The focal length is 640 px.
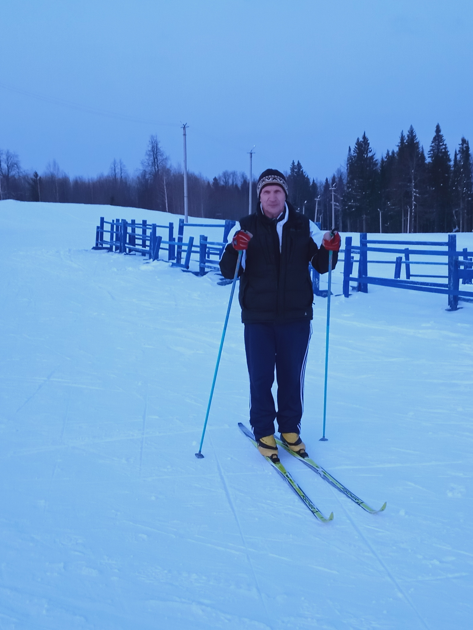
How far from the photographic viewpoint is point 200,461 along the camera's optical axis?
4.21 m

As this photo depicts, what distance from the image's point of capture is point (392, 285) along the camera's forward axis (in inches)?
495

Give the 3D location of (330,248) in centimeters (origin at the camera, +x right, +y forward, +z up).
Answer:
(65, 439, 46)

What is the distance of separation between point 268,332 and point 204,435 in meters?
1.00

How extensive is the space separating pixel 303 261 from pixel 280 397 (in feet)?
3.15

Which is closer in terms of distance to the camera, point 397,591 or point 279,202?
point 397,591

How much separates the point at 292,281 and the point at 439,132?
201 feet

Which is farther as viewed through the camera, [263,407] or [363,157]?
[363,157]

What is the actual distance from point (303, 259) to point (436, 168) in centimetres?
5994

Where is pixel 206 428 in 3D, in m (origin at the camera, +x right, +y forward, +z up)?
(-0.23, 4.82, -0.86)

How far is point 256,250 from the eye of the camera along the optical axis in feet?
14.1

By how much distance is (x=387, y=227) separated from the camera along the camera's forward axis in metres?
62.2

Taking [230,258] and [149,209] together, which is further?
[149,209]

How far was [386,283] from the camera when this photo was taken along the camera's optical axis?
1281cm

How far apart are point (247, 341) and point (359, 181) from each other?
60.8m

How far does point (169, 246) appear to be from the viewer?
20790 millimetres

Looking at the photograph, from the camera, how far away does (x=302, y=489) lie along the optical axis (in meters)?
3.72

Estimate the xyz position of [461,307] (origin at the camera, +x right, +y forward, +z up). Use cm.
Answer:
(433, 1207, 15)

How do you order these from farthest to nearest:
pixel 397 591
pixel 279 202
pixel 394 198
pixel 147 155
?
pixel 147 155
pixel 394 198
pixel 279 202
pixel 397 591

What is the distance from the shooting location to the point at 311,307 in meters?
4.36

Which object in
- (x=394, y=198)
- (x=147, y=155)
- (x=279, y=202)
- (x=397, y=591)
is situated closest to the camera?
(x=397, y=591)

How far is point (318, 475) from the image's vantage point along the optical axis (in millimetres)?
3961

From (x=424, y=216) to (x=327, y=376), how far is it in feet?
185
